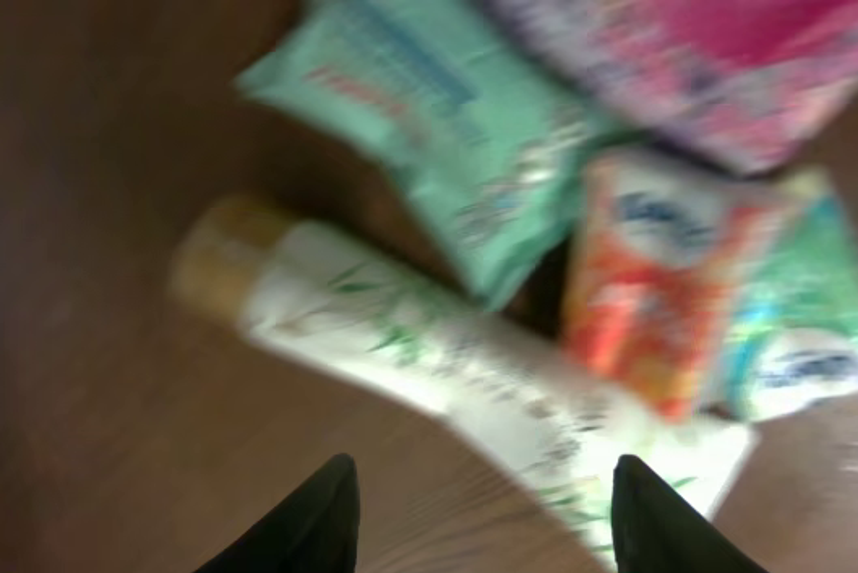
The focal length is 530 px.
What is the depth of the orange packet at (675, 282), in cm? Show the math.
True span: about 5.0 cm
Edges: (578, 236), (732, 309)
Span in the image = sqrt((732 - 578)^2 + (309 - 236)^2) = 170 px
Depth = focal length * true span / span in the image = 530 * 5.0 / 170 = 15.6 cm
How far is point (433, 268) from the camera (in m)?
0.214
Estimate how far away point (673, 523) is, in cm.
6.8
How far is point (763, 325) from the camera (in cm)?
16.9
